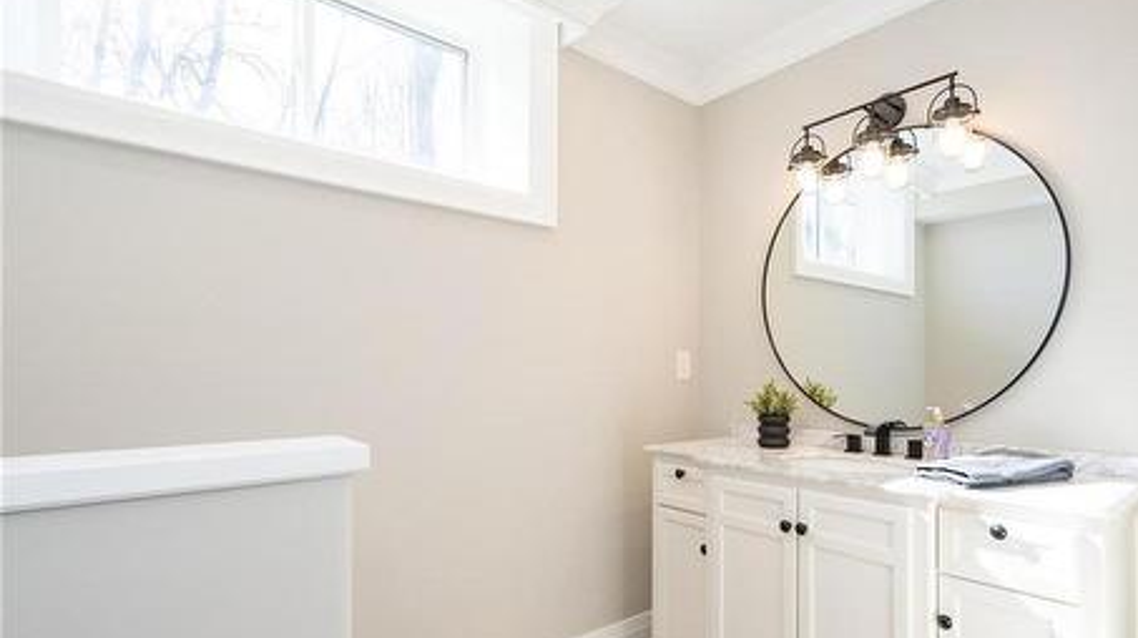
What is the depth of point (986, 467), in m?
1.414
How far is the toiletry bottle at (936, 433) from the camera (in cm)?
176.2
